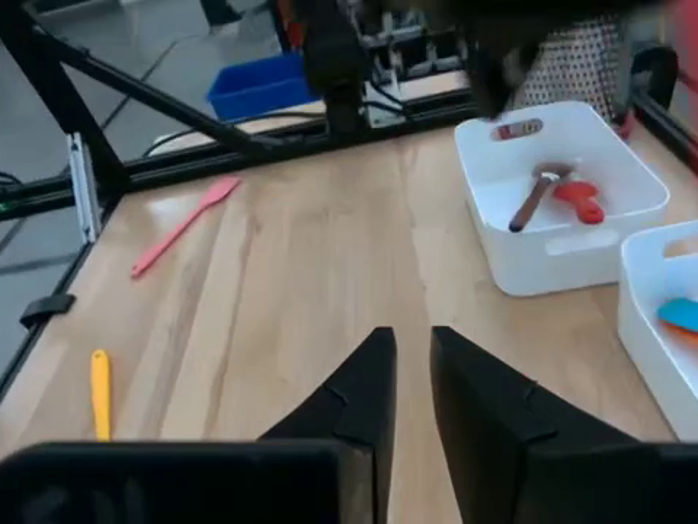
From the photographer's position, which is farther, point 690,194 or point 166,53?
point 166,53

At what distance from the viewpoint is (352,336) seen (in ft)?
1.402

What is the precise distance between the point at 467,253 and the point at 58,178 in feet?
2.182

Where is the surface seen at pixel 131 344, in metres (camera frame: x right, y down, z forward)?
(-0.221, 0.084, 0.485)

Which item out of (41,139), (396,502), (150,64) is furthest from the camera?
(150,64)

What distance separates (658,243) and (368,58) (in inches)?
16.73

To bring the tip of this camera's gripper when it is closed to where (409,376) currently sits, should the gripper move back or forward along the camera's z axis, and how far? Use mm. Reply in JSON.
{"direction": "forward", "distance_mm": 276}

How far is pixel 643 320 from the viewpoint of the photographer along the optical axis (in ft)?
0.995

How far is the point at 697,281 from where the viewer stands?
34.8cm

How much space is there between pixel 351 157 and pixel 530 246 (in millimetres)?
361

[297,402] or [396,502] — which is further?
[297,402]

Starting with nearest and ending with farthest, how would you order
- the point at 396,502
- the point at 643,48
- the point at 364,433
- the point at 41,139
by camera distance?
the point at 364,433
the point at 396,502
the point at 643,48
the point at 41,139

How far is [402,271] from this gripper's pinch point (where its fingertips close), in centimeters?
36.9

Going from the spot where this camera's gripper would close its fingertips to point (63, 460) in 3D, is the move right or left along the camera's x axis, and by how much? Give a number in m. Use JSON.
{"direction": "left", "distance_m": 0.035}

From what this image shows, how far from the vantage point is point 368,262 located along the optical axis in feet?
1.628

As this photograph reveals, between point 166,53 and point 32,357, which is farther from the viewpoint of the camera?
point 166,53

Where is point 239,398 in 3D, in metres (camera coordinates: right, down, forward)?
(-0.094, 0.116, 0.406)

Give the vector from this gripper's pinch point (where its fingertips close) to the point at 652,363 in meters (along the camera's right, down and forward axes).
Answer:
(0.187, 0.048, 0.196)

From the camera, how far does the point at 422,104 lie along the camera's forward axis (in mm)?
694

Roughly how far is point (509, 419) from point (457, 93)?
71.2 cm

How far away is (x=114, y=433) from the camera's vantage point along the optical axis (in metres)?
0.408

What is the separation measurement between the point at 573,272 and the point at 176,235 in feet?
1.539

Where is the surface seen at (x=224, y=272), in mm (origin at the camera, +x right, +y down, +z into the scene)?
(-140, 12, 538)

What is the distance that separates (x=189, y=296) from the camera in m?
0.521

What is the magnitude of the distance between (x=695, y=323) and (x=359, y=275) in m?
0.285

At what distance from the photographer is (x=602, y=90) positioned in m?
0.527

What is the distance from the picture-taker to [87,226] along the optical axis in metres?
0.657
